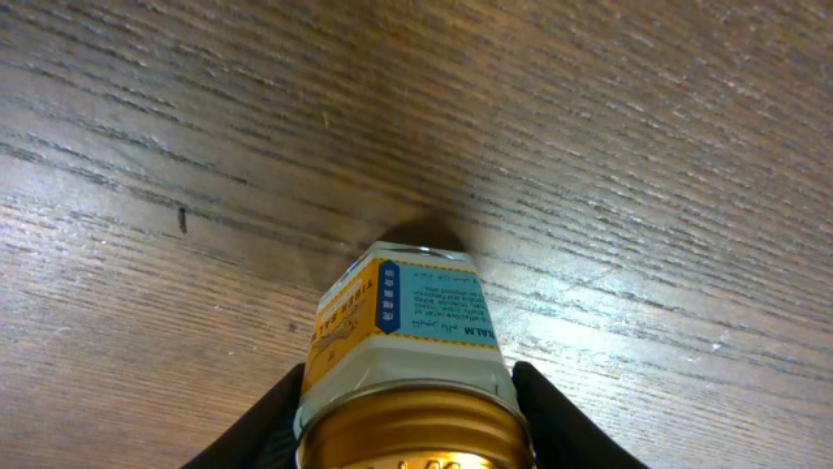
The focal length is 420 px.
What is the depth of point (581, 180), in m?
0.091
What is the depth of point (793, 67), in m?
0.081
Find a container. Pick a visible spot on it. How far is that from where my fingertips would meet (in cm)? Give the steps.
Where the fingertips would meet: at (413, 385), depth ~ 9.5 cm
Container: at (409, 405), depth ~ 6.4 cm
Ahead = object depth - fingertip depth = 6.4 - 9.5 = -3.1 cm
Right of the fingertips ~ 0.0 cm
Down from the fingertips ~ -0.8 cm
Straight-line distance = sqrt(ahead**2 + right**2 + down**2) = sqrt((-3.1)**2 + 0.0**2 + (-0.8)**2) = 3.2 cm
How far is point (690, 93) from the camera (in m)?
0.083
